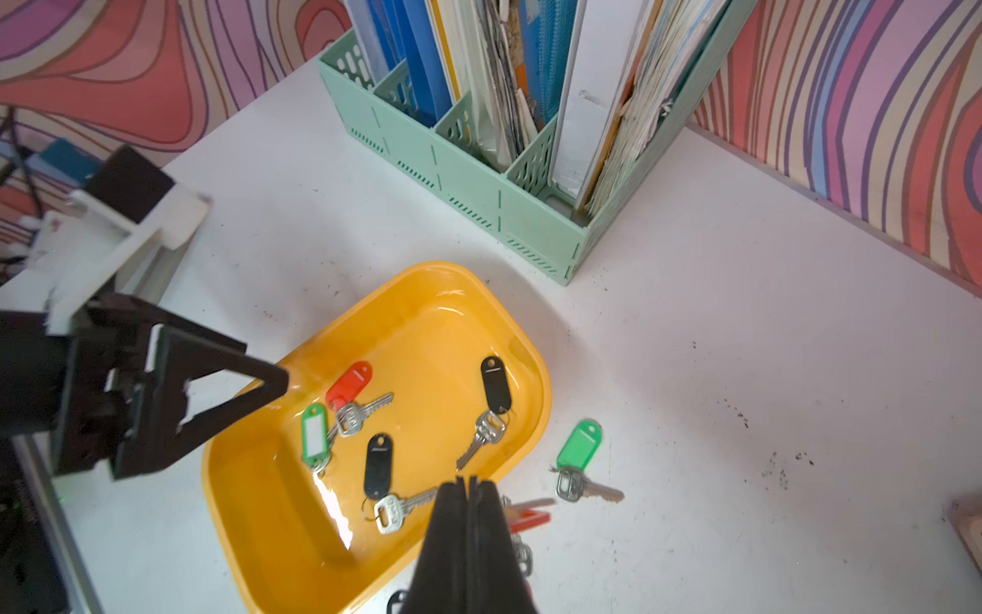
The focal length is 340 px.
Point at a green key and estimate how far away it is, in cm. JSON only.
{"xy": [581, 446], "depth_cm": 29.0}
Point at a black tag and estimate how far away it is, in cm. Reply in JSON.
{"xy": [492, 367], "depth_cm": 31.6}
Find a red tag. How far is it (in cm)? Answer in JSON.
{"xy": [356, 378], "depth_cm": 32.2}
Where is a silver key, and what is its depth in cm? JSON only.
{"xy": [489, 425], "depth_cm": 30.2}
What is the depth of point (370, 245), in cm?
37.7
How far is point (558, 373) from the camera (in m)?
0.316
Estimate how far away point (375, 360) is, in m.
0.330
